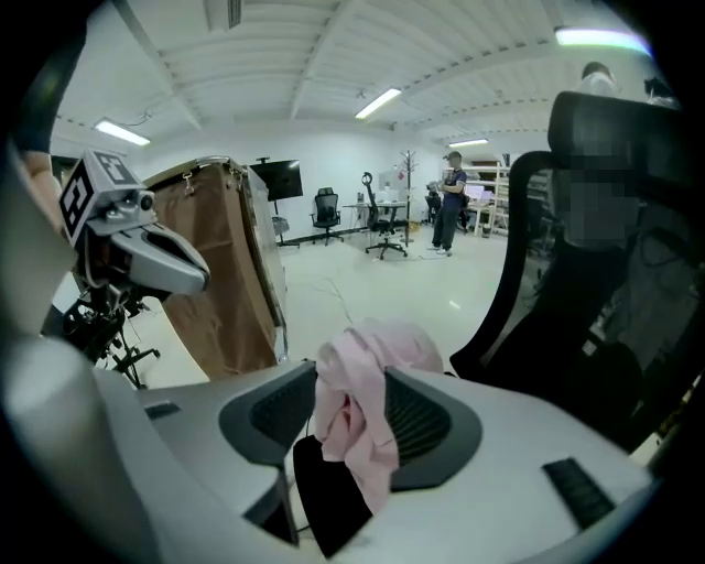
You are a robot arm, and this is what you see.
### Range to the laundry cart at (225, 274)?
Approximately 19.3 in.

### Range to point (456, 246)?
Approximately 113.6 in.

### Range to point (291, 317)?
Approximately 53.9 in.

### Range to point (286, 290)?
Approximately 70.3 in.

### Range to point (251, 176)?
Approximately 27.1 in.

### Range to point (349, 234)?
Approximately 160.5 in.

